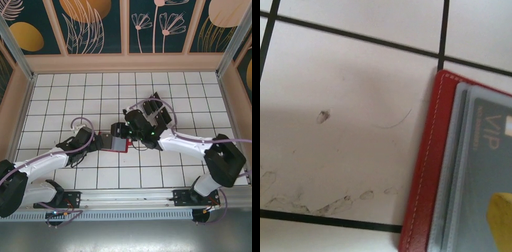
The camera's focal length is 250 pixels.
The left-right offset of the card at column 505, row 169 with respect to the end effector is 8 cm right.
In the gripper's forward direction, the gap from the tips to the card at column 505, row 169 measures 4 cm.
